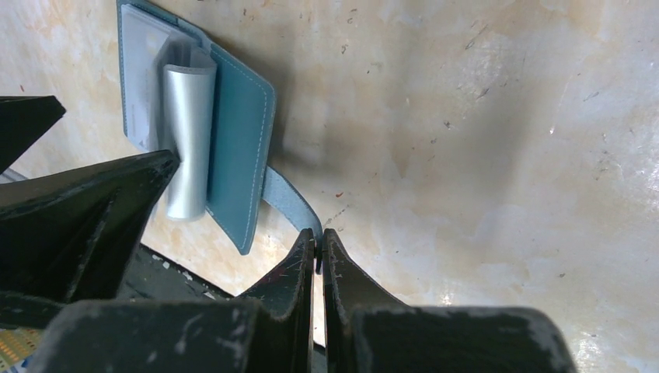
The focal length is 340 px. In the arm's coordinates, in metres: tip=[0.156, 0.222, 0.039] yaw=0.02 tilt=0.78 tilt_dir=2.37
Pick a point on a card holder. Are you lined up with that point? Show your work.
Card holder: at (197, 101)
Going straight down, the gripper lands at: (354, 213)
Gap right in the picture ≈ -0.069 m
Gap up in the picture ≈ 0.054 m
Picture right, in the arm's axes = (cos(yaw), sin(yaw)) = (cos(0.02), sin(0.02)) = (1.000, 0.020)
Picture up, in the arm's axes = (-sin(yaw), cos(yaw)) = (-0.020, 1.000)
Move = gap right × picture right + gap up × picture up = -0.069 × (1.000, 0.020) + 0.054 × (-0.020, 1.000) = (-0.070, 0.053) m
Target = tip + move = (0.156, 0.222) + (-0.070, 0.053) = (0.086, 0.275) m
Length of the move = √((-0.070)² + 0.053²) = 0.088 m
Lined up (within 0.02 m)? 0.088 ≥ 0.02, so no
